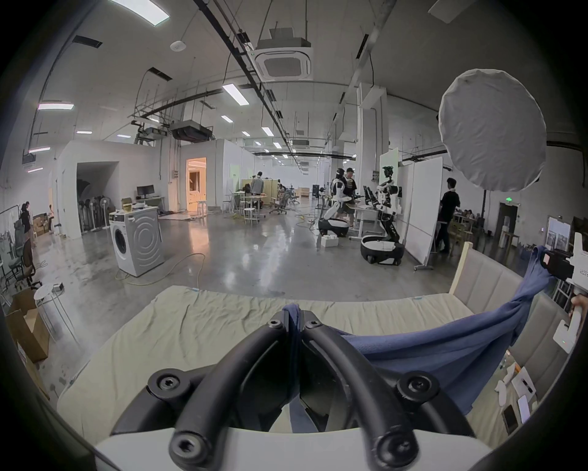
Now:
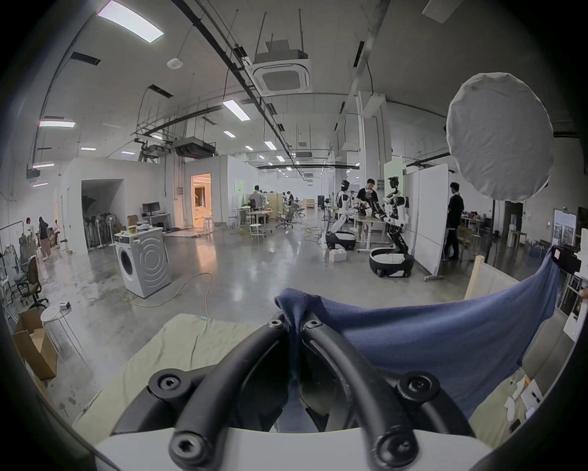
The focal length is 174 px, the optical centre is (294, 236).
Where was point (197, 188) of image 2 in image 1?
[192, 172]
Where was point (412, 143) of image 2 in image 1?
[410, 138]
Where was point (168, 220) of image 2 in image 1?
[162, 203]
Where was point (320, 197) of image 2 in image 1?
[315, 186]
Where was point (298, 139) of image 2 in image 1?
[295, 126]
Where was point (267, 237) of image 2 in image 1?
[261, 222]
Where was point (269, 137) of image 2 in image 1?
[267, 124]
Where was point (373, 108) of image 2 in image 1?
[372, 100]
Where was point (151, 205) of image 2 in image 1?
[145, 188]
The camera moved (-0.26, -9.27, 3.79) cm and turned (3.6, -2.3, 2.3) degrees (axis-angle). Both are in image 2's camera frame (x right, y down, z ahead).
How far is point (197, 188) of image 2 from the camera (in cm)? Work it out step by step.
Same point in image 1: (192, 172)
Lens distortion: too large to triangulate
Estimated depth: about 653.3 cm
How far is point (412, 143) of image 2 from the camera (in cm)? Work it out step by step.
Same point in image 1: (410, 138)
Lens distortion: too large to triangulate
Estimated depth: about 529.4 cm
